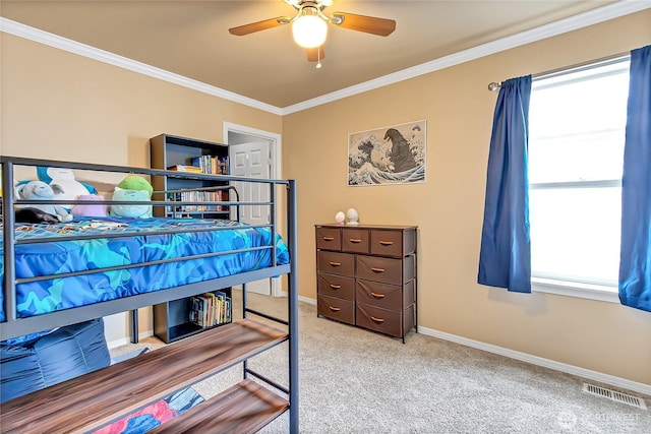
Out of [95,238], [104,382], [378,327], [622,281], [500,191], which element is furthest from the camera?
[378,327]

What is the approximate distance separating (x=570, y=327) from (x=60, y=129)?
4087 millimetres

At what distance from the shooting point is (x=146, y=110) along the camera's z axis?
284cm

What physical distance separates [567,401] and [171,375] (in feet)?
7.41

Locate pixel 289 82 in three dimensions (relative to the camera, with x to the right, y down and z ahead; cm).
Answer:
(-37, -139, 318)

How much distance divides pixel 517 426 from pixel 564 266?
124 centimetres

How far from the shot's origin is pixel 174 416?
1622 mm

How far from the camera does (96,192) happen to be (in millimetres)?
2449

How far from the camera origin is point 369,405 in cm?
187

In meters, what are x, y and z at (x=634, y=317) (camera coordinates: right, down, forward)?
(2.02, 0.66, 2.00)

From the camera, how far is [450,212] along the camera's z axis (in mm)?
2748

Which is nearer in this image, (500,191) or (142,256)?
(142,256)

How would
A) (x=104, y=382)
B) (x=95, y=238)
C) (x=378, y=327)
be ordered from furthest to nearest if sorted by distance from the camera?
(x=378, y=327) > (x=104, y=382) > (x=95, y=238)

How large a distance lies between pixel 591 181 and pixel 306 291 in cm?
298

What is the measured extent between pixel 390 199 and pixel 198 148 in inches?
82.8

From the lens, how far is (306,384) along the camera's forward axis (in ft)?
6.86

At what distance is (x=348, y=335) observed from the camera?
286 cm

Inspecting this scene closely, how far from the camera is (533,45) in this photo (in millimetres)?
2307

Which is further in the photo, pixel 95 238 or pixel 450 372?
pixel 450 372

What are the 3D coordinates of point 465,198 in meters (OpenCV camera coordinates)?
(1.21, -0.16, 2.66)

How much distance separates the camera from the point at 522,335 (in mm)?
2408

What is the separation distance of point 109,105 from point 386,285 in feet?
9.40

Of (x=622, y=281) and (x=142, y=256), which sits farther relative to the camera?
(x=622, y=281)
